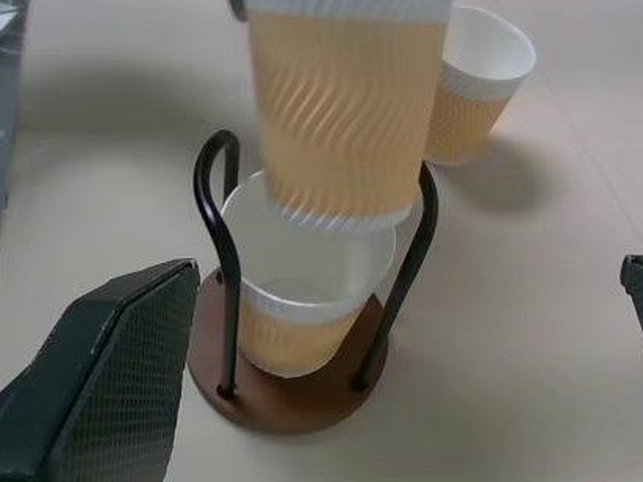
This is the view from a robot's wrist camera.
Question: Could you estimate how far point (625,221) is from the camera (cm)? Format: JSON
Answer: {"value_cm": 41.6}

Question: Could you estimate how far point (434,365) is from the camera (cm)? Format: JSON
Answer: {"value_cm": 33.0}

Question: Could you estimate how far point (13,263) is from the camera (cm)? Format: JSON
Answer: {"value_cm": 33.3}

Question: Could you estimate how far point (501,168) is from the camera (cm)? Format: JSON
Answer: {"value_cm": 42.6}

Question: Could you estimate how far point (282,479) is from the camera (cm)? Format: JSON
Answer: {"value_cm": 28.6}

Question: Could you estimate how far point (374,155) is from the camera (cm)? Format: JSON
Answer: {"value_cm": 19.5}

